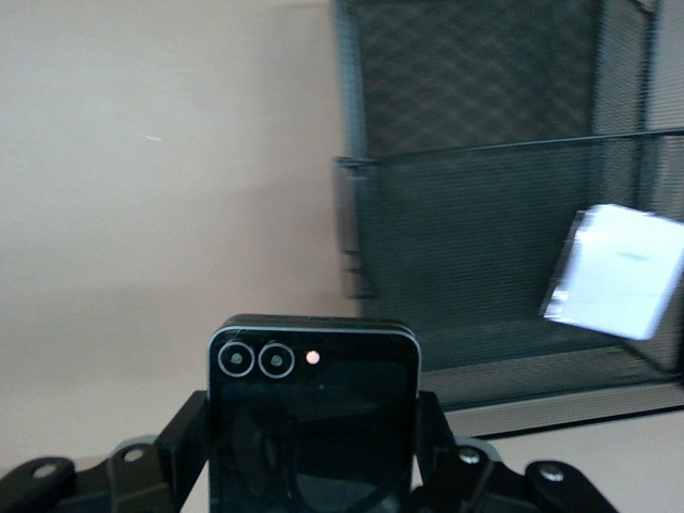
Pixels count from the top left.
- Find the distance between the black phone at x=312, y=412 and the camera. Use inches. Just the number.
= 5.5
- Tell me if point x=265, y=328 is beyond 2 in from the camera. Write 1 for yes and 0 for no.
= 1
- Along the optical axis, what's the offset from point x=46, y=467 to point x=313, y=363 (inches)? Just the number.
= 1.4
- Quick check: how far is point x=410, y=304 from the black phone at x=312, y=412 (inches)? Just the number.
= 11.4
- For the log: distance between point x=46, y=467 and point x=199, y=269 (inches)? Just the number.
= 11.9
- What is the Euclidean distance between point x=431, y=464 and point x=313, y=363 (inches)? Just the number.
= 1.9
- Depth reading at point x=431, y=464 (inches)? Just the number.
= 4.8
